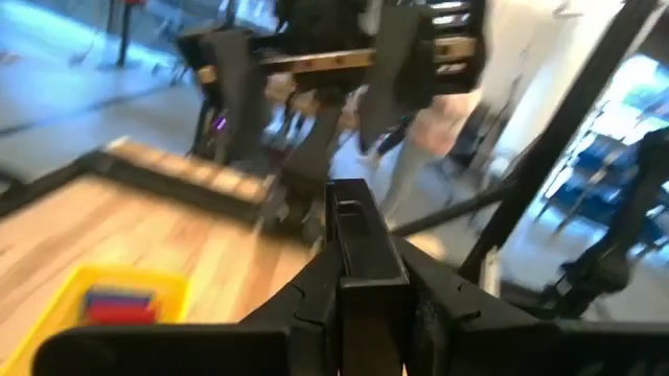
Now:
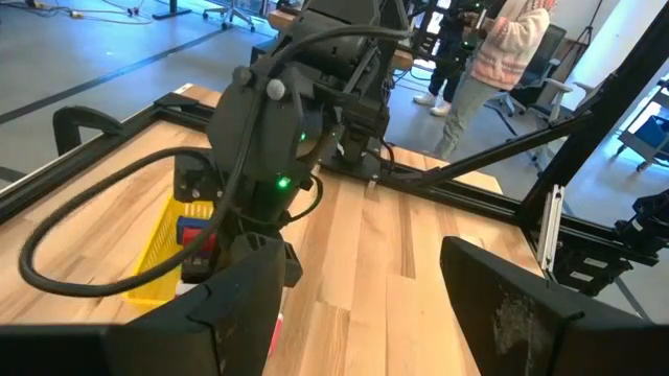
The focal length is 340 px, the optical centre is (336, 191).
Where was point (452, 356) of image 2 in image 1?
out of view
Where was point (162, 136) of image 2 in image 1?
[83, 196]
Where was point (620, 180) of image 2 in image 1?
[545, 238]
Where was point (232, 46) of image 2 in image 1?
[181, 100]
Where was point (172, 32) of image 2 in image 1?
[117, 82]
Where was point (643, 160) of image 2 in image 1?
[561, 220]
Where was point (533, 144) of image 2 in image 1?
[470, 207]
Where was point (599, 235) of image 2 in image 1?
[533, 297]
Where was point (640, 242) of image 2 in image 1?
[568, 303]
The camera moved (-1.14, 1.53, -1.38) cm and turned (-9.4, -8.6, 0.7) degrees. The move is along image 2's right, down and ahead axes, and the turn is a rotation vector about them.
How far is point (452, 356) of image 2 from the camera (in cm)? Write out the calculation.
Same point in image 1: out of view, so can't triangulate
Depth ≈ 38.8 cm
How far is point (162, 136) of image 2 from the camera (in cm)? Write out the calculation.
Same point in image 1: (83, 196)
Lens distortion: small
Corrected for the turn = (83, 196) rotated by (9.4, 8.6, -0.7) degrees = (153, 144)
Parallax in x = 153 - 162 = -9 px, too small to triangulate
Depth ≈ 58.9 cm
